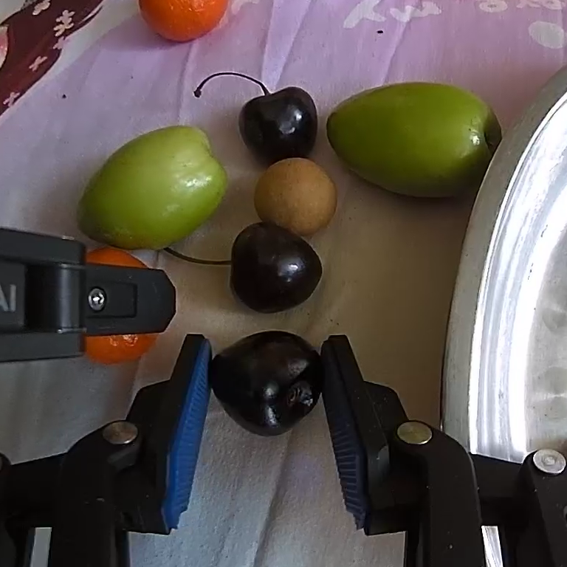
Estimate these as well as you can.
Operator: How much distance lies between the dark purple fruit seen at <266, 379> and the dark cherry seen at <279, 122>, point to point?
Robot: 8.5 cm
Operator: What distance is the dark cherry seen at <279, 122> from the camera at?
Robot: 15.1 cm
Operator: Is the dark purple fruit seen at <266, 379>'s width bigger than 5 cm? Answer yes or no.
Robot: no
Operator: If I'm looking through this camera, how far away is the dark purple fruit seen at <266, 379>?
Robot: 11.2 cm
